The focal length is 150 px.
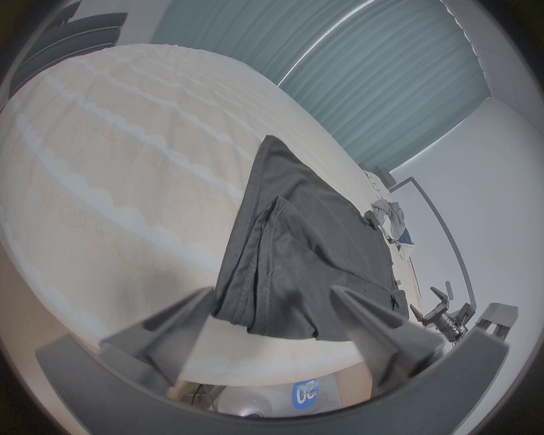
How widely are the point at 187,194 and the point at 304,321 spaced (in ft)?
0.521

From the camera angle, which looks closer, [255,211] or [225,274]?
[225,274]

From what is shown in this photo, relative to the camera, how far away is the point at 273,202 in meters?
0.173

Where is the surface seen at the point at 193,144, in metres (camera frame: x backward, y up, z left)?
(-0.142, 0.082, 0.088)

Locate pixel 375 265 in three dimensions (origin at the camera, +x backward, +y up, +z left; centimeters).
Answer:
(-31.4, -12.1, -26.4)

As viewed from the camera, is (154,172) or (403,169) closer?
(154,172)

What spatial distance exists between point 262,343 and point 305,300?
0.058 meters

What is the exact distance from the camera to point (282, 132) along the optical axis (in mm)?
333

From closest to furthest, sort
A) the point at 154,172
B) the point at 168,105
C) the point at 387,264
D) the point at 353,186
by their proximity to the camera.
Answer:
the point at 154,172, the point at 168,105, the point at 387,264, the point at 353,186

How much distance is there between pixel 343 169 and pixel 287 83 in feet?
4.116

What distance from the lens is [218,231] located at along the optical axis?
12.0 centimetres

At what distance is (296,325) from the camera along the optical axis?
0.376ft

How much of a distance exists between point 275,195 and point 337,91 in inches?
66.74

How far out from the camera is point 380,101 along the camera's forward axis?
3.470 feet

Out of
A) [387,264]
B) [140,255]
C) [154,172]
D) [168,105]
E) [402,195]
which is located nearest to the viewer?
[140,255]

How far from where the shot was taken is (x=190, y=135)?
14.5 cm

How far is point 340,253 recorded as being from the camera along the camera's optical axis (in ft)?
0.695

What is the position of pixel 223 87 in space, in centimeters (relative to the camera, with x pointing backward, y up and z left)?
(-27.6, 32.0, 11.8)

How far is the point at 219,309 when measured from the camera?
9.1 centimetres

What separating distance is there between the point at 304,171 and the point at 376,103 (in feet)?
5.715

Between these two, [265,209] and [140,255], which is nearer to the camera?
[140,255]

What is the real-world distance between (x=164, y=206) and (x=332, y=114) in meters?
1.808

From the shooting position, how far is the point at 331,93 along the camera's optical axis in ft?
3.746
